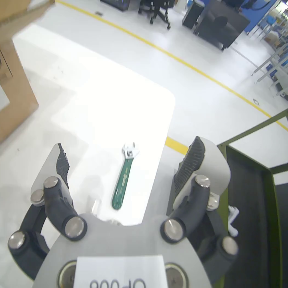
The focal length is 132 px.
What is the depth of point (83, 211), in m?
0.24
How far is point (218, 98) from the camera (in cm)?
170.5
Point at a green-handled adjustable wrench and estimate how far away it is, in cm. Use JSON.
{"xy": [123, 177], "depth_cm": 28.2}
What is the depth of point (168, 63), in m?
1.72
